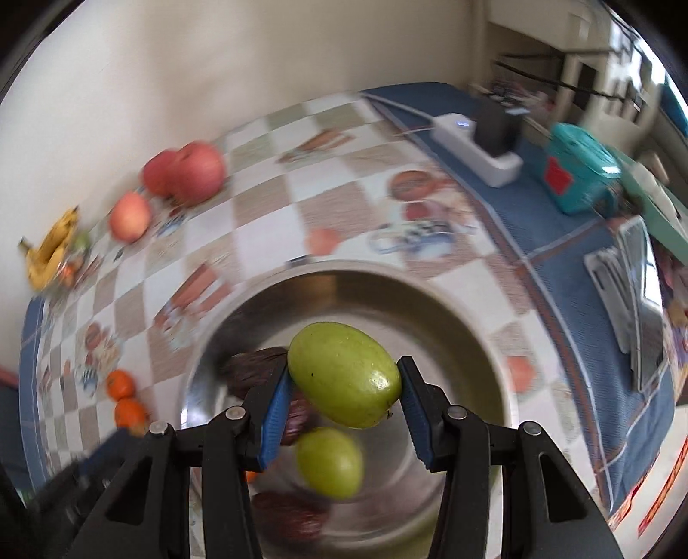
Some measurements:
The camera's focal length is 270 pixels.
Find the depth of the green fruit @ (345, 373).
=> roughly 97 millimeters
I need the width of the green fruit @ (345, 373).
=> roughly 50 millimeters
